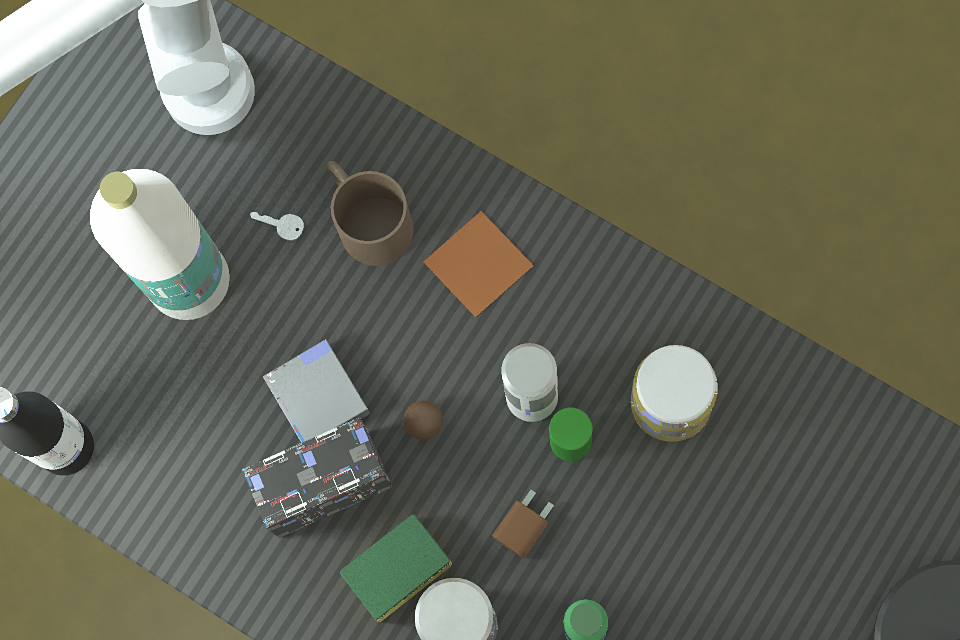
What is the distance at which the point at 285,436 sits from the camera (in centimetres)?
187.5

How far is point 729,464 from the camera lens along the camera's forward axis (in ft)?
6.054

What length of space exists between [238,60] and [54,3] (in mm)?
303

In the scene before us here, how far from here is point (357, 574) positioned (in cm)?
180.4

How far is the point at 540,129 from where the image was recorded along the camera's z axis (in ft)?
9.570

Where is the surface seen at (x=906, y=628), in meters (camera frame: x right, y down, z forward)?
(0.416, 0.301, 1.780)

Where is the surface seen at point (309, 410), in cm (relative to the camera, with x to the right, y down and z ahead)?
(-17.3, 9.2, 185.3)

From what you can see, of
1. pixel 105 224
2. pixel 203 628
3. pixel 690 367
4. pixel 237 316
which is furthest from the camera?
pixel 203 628

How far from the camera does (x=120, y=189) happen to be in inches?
63.71

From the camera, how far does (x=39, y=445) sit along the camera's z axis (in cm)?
173.9

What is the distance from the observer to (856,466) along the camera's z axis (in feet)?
6.032

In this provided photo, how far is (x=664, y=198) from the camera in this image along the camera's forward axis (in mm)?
2879

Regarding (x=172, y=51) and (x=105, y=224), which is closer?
(x=105, y=224)

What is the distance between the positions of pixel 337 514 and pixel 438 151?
400mm

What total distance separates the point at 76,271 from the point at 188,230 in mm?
262

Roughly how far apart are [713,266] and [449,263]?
1021mm

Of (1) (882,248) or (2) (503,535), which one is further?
(1) (882,248)
